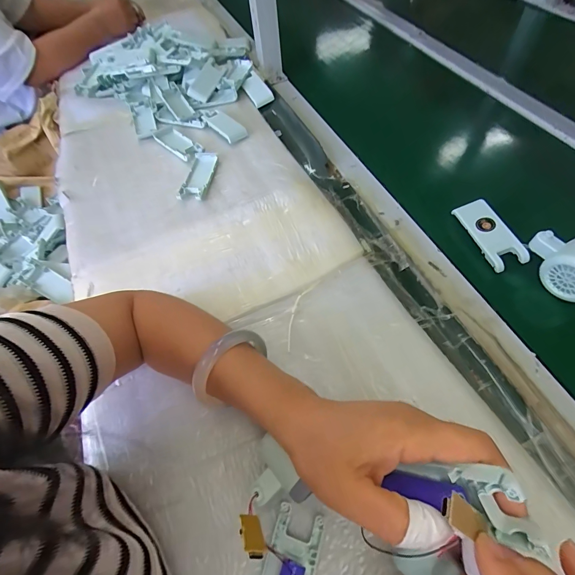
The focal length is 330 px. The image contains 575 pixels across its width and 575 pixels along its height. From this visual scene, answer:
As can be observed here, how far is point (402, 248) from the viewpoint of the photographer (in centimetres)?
42.0

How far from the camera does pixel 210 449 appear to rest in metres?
0.313

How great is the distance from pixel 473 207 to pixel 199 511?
45.8cm

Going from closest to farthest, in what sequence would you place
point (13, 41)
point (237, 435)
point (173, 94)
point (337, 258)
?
1. point (237, 435)
2. point (337, 258)
3. point (173, 94)
4. point (13, 41)

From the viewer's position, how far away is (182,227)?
1.531 ft

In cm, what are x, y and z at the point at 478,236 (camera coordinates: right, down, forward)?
(23.8, -6.4, 41.2)

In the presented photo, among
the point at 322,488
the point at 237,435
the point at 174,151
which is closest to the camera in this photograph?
the point at 322,488

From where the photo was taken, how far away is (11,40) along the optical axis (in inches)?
29.04

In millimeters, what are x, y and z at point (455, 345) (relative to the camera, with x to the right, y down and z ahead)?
(177, 61, 348)

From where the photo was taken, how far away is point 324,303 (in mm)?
381

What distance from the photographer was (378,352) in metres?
0.346

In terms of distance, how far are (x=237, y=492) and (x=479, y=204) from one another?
0.431m

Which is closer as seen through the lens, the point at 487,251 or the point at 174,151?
the point at 487,251

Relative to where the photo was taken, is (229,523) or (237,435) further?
(237,435)

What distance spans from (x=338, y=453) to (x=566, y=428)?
0.248 m

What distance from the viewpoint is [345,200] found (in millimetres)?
478

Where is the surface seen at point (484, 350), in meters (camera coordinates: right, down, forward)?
(0.201, 0.064, 0.337)

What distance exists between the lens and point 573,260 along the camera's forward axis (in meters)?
0.342

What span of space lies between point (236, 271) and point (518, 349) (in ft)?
1.052

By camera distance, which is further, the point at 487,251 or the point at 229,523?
the point at 487,251

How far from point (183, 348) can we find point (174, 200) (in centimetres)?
28.8

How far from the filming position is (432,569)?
7.86 inches

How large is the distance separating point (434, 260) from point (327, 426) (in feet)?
0.933
